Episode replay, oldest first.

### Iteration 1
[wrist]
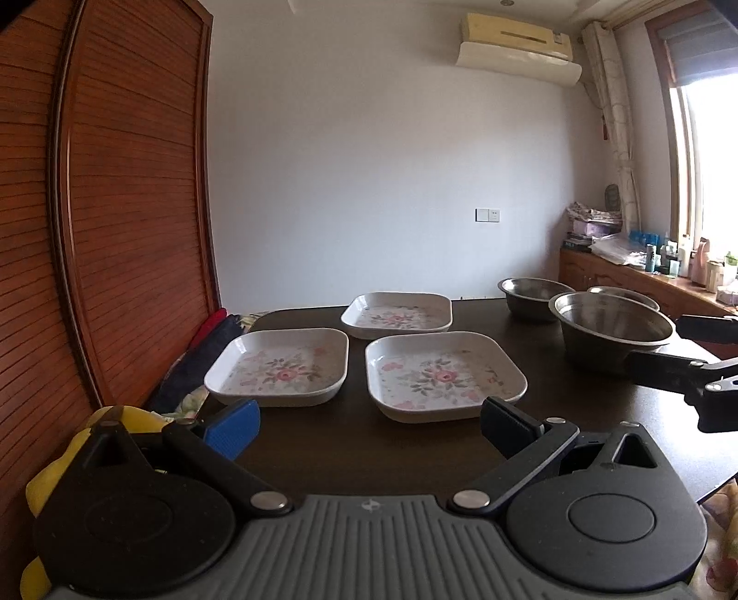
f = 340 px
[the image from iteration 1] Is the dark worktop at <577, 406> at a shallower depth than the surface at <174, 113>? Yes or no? Yes

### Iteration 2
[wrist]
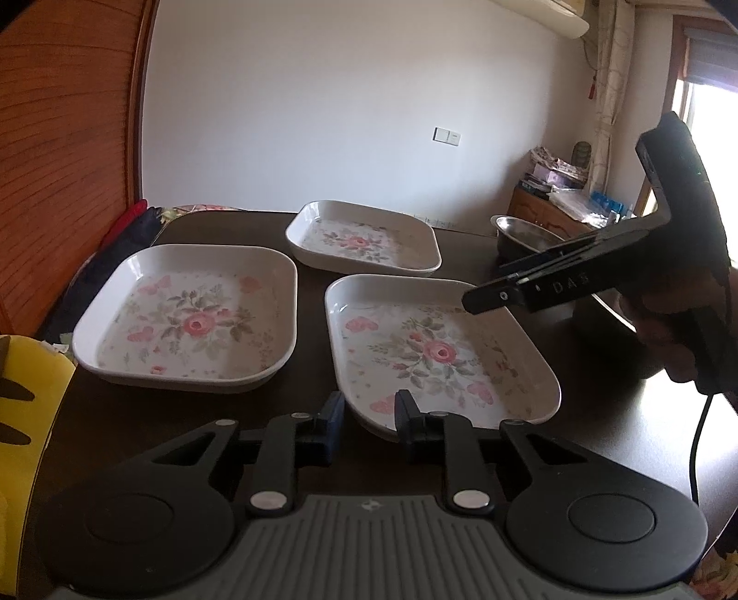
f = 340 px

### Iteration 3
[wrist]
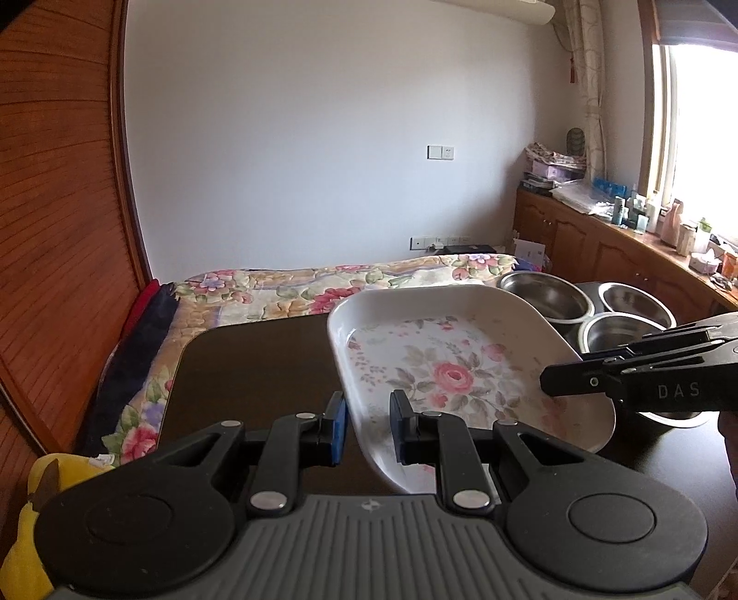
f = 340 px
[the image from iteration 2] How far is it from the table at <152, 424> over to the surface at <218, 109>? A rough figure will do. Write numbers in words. One hundred ninety-five centimetres
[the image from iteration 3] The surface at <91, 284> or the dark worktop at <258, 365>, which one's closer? The dark worktop at <258, 365>
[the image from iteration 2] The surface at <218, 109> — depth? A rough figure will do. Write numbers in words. One hundred forty-nine centimetres
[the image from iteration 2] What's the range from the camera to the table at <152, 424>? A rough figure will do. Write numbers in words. Fourteen centimetres
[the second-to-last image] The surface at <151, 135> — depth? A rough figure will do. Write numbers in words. One hundred forty-seven centimetres
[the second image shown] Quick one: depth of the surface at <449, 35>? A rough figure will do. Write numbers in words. One hundred forty-one centimetres
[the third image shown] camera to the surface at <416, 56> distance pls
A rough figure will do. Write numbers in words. One hundred forty-nine centimetres
